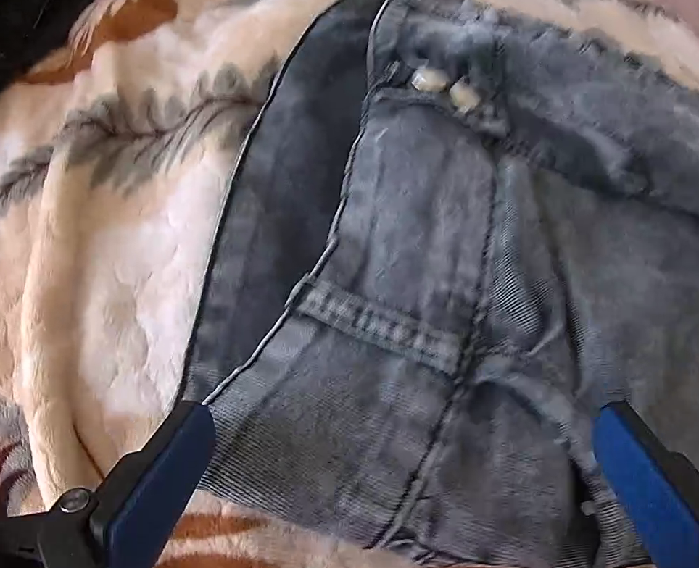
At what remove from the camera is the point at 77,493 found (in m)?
0.070

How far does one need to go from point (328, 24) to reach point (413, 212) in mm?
111

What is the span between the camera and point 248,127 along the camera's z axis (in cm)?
17.4

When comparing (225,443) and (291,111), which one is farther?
(291,111)

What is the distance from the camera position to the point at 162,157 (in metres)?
0.171

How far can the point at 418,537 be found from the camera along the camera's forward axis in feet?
0.340

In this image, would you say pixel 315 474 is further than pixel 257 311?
No

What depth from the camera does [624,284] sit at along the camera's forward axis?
0.497 ft

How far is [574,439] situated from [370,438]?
0.196ft

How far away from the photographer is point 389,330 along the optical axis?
0.425 ft

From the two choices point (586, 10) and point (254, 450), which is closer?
point (254, 450)

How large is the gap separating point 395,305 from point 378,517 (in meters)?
0.062

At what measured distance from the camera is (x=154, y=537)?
0.073 meters

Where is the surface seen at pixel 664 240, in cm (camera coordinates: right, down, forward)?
(15.2, -2.1, 17.5)

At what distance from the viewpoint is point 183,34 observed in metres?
0.215

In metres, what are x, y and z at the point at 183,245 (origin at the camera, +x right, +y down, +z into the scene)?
(-0.060, -0.013, 0.151)

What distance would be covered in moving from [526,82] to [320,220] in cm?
11.8
